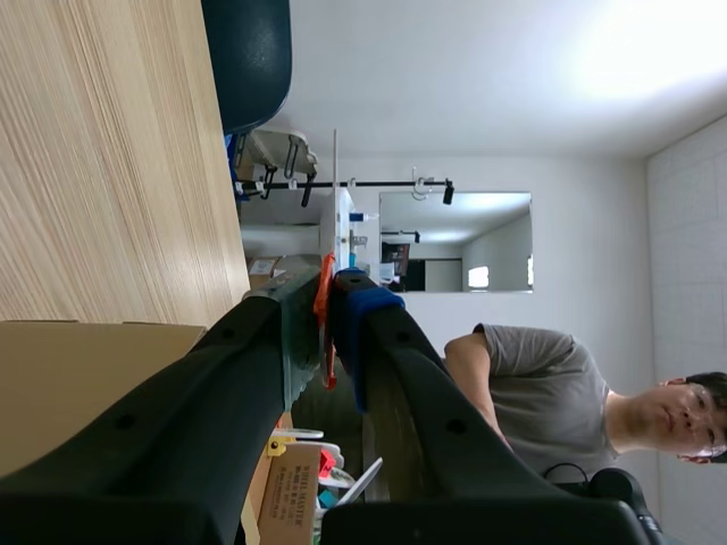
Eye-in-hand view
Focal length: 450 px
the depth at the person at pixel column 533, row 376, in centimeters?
The person at pixel column 533, row 376 sits about 99.8 cm away.

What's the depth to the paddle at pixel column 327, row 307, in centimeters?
I'd say 11.8 cm.

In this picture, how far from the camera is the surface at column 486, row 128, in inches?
Estimated at 87.2 in.

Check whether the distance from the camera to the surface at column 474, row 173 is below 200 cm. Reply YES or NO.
NO

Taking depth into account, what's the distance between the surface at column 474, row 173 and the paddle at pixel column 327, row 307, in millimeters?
I get 2638 mm.

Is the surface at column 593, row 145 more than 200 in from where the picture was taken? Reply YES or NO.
NO

